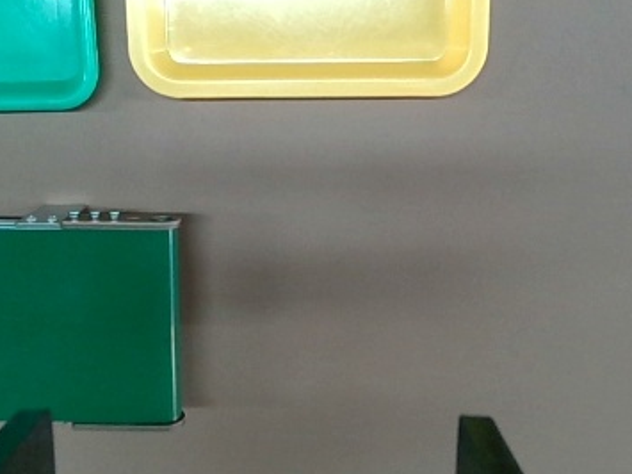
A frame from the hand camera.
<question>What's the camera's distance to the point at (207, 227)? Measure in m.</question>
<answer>roughly 0.554 m</answer>
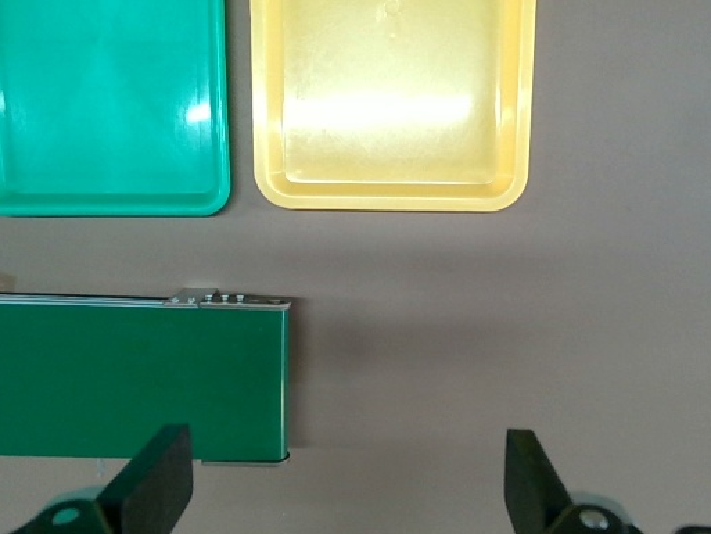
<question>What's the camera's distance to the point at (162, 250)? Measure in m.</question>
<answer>roughly 0.561 m</answer>
